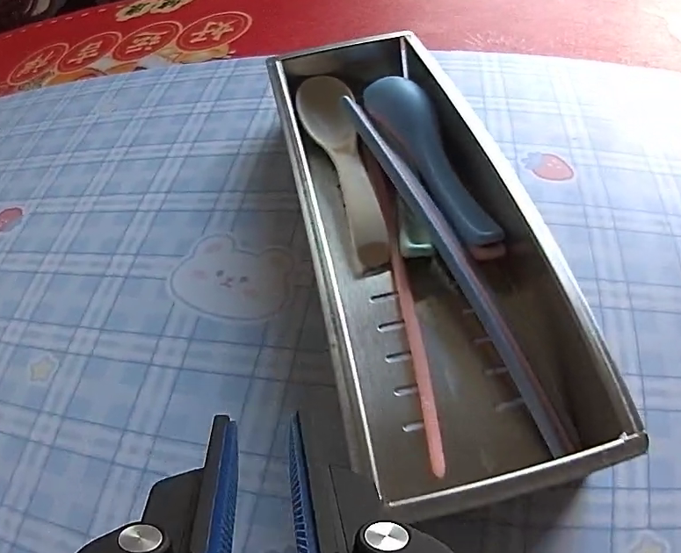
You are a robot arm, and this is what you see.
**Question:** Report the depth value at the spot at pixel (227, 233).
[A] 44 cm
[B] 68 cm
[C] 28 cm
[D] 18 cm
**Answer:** [C]

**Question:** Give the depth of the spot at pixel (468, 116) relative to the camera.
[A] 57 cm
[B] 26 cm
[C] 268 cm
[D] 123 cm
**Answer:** [B]

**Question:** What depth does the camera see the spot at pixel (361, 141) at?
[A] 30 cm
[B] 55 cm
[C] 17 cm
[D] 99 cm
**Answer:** [A]

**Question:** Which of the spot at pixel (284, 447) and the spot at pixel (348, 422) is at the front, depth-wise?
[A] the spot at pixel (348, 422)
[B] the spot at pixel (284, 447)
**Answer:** [A]

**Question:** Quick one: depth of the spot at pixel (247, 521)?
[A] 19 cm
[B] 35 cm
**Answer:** [A]

